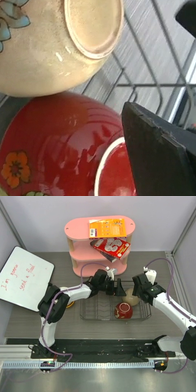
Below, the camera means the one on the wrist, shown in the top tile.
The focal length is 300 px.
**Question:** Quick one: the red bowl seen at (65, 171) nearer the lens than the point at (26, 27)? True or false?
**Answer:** false

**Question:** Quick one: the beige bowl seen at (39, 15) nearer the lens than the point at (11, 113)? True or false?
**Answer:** true

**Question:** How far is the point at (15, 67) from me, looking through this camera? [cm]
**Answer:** 15.8 cm

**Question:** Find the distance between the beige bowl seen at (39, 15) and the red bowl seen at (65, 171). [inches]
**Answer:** 3.7 in

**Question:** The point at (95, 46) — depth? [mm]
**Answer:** 174 mm

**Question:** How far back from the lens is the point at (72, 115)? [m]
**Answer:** 0.196 m

